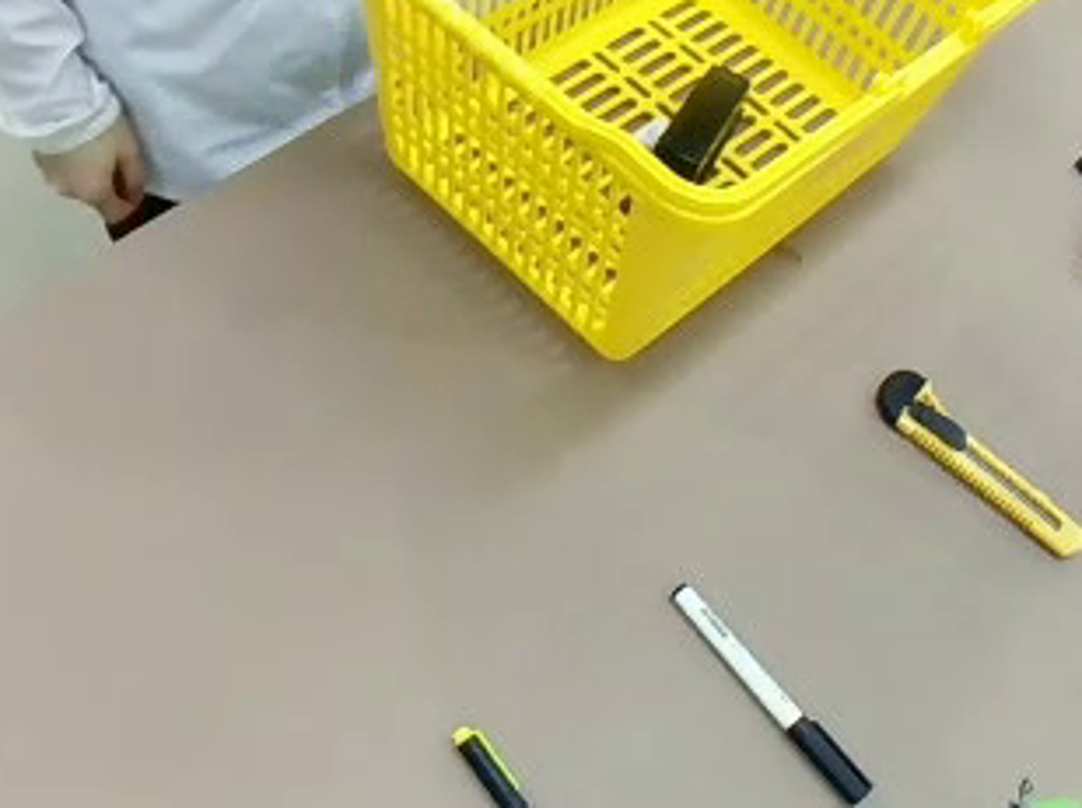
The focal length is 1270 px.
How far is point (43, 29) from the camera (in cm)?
69.9
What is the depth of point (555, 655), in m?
0.596
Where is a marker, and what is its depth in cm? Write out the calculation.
Location: (800, 729)
Edges: (677, 589), (863, 798)
Apparent size = √((863 − 677)² + (798 − 589)²) = 280 px
True size ≈ 13.7 cm
Distance = focal length × true size ÷ apparent size = 1270 × 13.7 ÷ 280 = 62.1 cm
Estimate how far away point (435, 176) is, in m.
0.659
